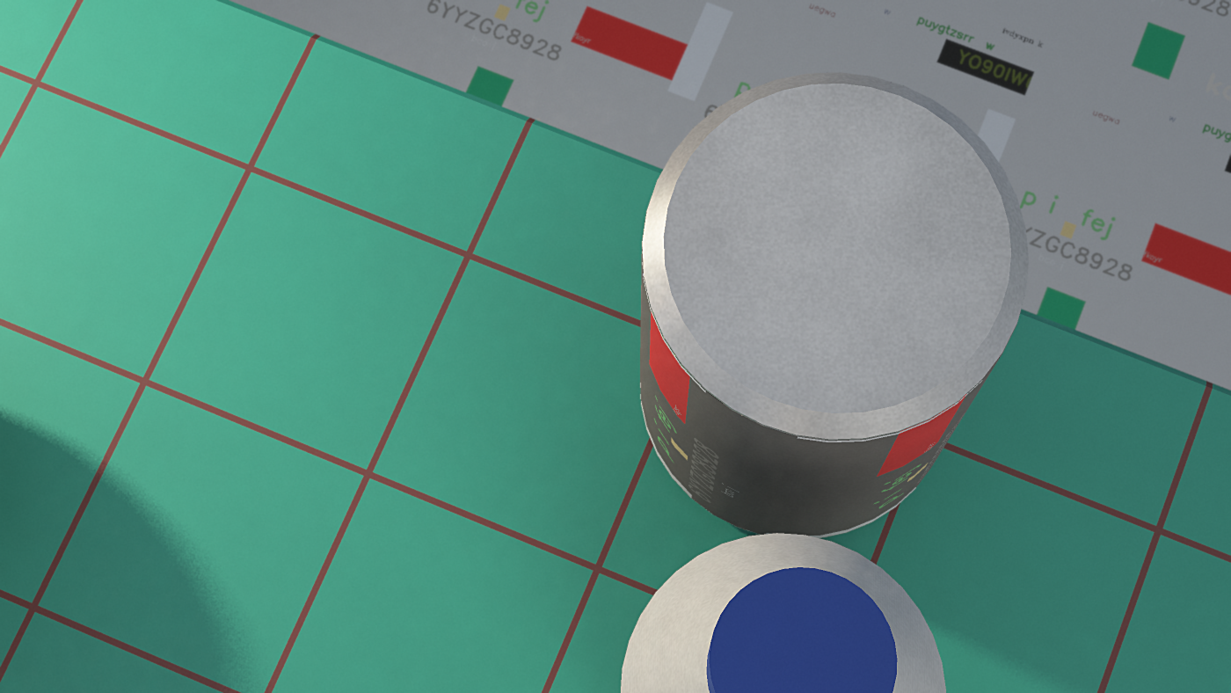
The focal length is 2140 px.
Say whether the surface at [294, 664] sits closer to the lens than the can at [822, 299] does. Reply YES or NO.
NO

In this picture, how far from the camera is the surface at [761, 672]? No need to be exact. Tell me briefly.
The surface at [761, 672] sits about 34 cm away.

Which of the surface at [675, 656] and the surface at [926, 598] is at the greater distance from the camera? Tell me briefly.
The surface at [926, 598] is more distant.

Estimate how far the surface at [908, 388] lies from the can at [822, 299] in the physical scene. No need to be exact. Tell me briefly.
That's roughly 2 cm.

